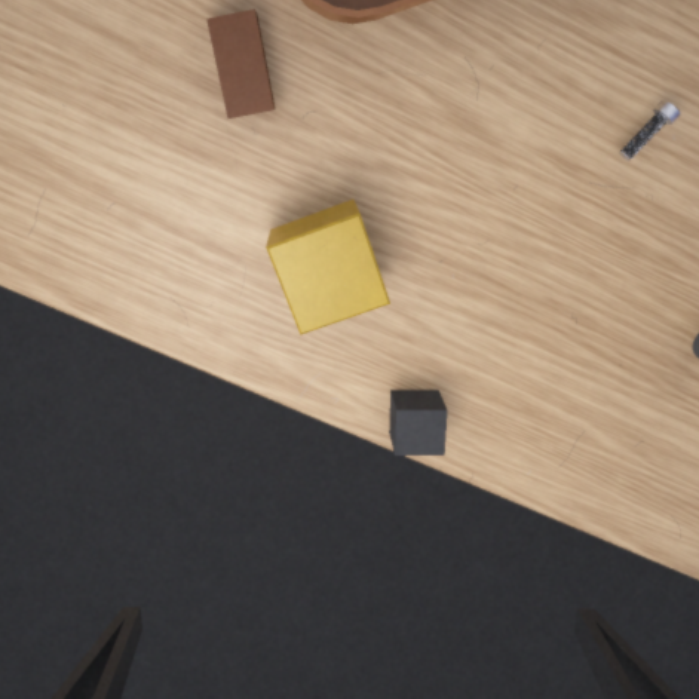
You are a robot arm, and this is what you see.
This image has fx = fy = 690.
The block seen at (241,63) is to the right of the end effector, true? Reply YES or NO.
NO.

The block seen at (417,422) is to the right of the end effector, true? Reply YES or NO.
YES.

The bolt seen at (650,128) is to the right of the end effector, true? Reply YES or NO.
YES.

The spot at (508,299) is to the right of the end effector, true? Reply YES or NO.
YES.

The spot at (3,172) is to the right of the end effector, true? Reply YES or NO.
NO.

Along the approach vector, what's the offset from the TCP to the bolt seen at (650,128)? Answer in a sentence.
The forward distance from the fingertips along the approach axis to the bolt seen at (650,128) is 11.2 in.

